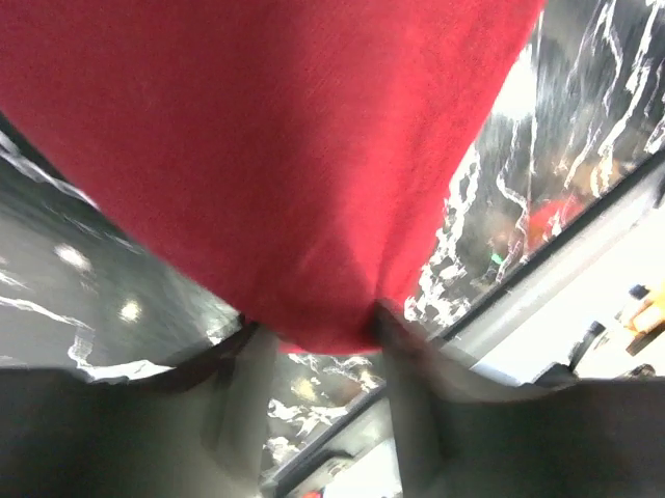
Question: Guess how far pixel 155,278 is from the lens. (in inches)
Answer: 5.4

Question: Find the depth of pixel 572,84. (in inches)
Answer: 7.8

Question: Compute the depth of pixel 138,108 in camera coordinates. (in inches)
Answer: 3.5

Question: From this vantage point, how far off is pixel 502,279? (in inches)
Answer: 13.1

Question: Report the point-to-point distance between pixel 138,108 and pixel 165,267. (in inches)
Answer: 2.4

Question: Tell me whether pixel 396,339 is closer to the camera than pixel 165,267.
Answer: yes

